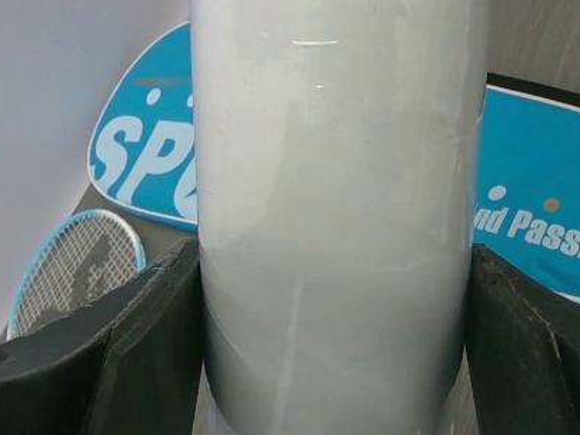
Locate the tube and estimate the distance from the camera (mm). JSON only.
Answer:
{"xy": [340, 156], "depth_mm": 97}

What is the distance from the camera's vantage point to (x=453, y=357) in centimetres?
12.2

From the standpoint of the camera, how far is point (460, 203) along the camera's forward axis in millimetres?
108

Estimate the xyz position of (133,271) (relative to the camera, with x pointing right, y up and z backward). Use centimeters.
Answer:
(-14.7, -5.0, -55.5)

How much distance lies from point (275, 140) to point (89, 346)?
0.043 m

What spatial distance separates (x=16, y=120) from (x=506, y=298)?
665 millimetres

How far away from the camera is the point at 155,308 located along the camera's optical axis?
0.105 metres

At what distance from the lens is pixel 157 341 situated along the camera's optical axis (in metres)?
0.105

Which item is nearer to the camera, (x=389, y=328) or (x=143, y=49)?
(x=389, y=328)

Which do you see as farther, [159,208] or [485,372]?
[159,208]

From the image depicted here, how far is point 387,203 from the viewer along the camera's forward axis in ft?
0.327

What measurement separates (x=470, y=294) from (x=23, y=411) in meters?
0.092

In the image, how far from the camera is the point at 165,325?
0.108 metres

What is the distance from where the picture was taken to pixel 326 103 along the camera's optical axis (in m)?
0.094

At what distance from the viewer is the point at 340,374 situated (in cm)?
11.0

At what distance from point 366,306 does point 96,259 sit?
545 mm

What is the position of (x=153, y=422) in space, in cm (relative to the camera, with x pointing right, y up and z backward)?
(-2.4, -3.6, -10.5)
